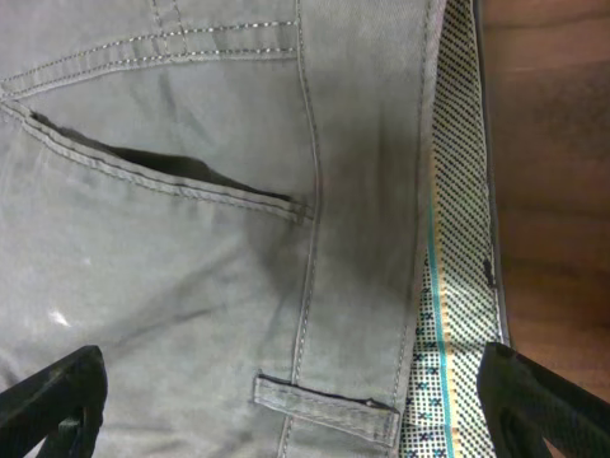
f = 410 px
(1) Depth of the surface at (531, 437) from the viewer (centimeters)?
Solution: approximately 8.4 cm
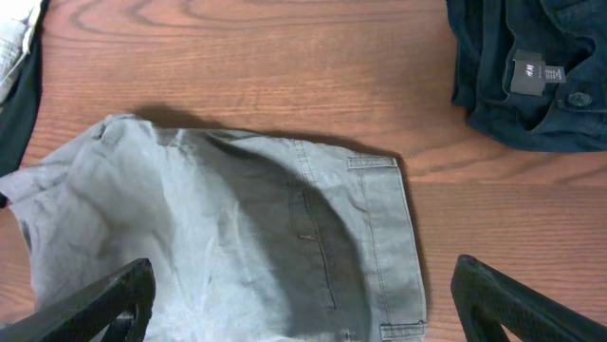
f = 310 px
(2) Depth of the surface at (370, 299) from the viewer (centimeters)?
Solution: approximately 27.8 cm
